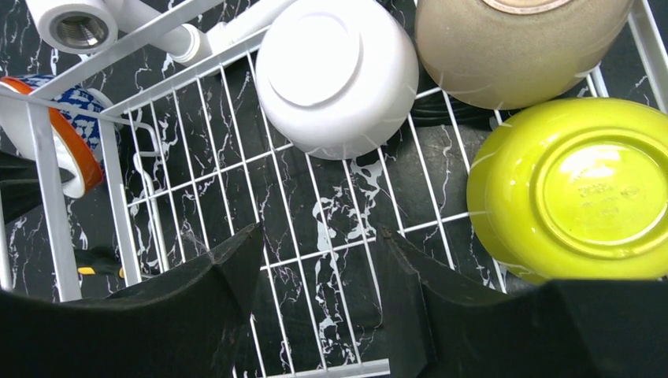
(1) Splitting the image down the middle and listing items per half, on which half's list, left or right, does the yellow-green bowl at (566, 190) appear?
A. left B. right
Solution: B. right
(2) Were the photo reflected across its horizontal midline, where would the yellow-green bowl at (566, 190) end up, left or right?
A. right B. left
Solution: A. right
